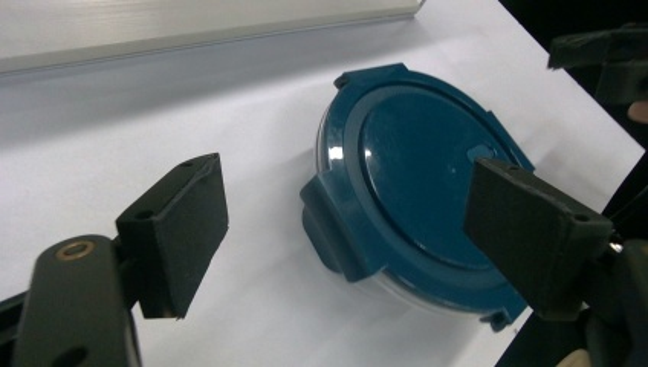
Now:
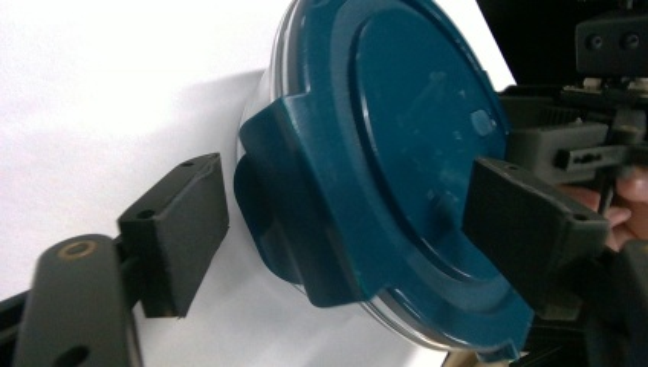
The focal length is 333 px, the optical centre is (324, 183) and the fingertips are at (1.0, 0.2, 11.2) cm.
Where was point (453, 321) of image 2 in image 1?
[447, 293]
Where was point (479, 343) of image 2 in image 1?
[472, 308]
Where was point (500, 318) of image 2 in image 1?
[494, 295]
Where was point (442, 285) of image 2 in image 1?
[437, 271]
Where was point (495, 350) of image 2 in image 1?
[493, 315]
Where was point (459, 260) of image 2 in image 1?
[455, 256]
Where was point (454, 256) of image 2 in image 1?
[449, 252]
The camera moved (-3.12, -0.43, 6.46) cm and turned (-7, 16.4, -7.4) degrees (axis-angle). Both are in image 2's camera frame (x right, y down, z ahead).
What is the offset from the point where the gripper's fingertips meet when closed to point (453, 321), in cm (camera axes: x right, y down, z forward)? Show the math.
Match in image 1: (447, 293)
Lens distortion: small
Without the rotation = (447, 293) rotated by (7, -16.4, 7.4) degrees = (333, 252)
Disparity in x = 333 - 453 = -120 px
Pixels from centre = 333 - 324 = 9 px
Depth = (focal length · move right - pixels from centre · move ahead) / disparity = (333 · (-3.12) - 9 · 6.46) / (-120) = (-1038.96 - 58.14) / (-120) = -1097.1 / (-120) = 9.1 cm
Right of the camera = (x - centre x) · depth / focal length = (453 - 324) · 9.1 / 333 = 3.5 cm
Down from the camera = (y - centre y) · depth / focal length = (321 - 183) · 9.1 / 333 = 3.8 cm
Offset = (right, down, depth) - fingertips = (3.5, 3.8, 9.1) - (1.0, 0.2, 11.2) = (2.5, 3.6, -2.1) cm
Is that point where the fingertips would close? no
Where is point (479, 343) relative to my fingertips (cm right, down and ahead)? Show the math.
Match in image 1: (472, 308)
Lens distortion: small
Without the rotation = (472, 308) rotated by (7, -16.4, 7.4) degrees = (352, 266)
Disparity in x = 352 - 479 = -127 px
Pixels from centre = 352 - 324 = 28 px
Depth = (focal length · move right - pixels from centre · move ahead) / disparity = (333 · (-3.12) - 28 · 6.46) / (-127) = (-1038.96 - 180.88) / (-127) = -1219.84 / (-127) = 9.6 cm
Right of the camera = (x - centre x) · depth / focal length = (479 - 324) · 9.6 / 333 = 4.5 cm
Down from the camera = (y - centre y) · depth / focal length = (343 - 183) · 9.6 / 333 = 4.6 cm
Offset = (right, down, depth) - fingertips = (4.5, 4.6, 9.6) - (1.0, 0.2, 11.2) = (3.5, 4.4, -1.6) cm
Is that point where the fingertips would close? no
